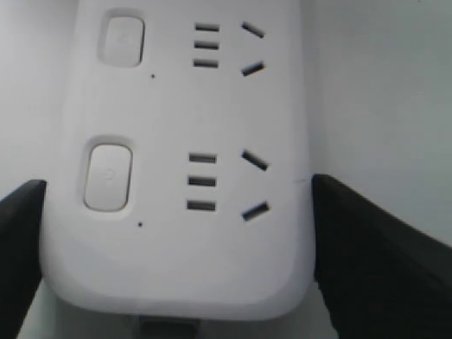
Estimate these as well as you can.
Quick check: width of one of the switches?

1.1 cm

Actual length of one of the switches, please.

1.7 cm

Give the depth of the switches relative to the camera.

10.7 cm

